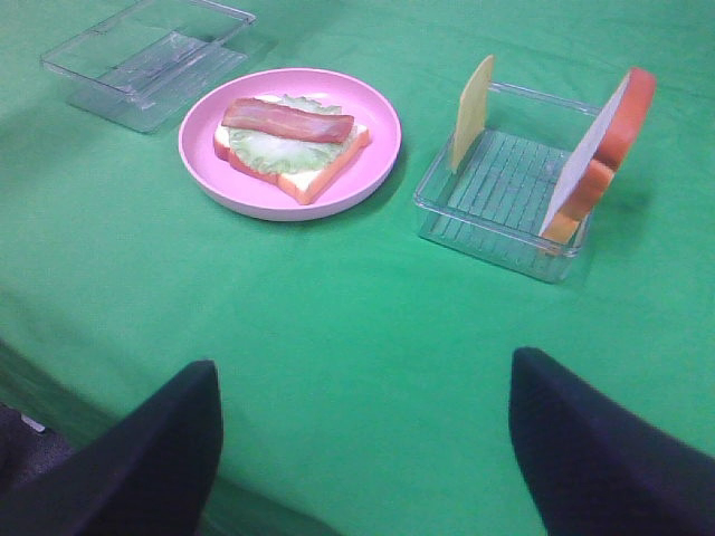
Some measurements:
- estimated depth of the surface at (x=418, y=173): 53 cm.
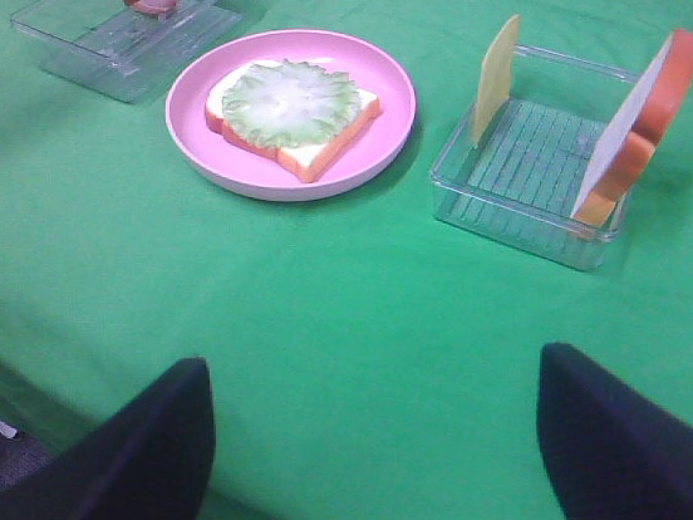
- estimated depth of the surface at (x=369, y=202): 48 cm.
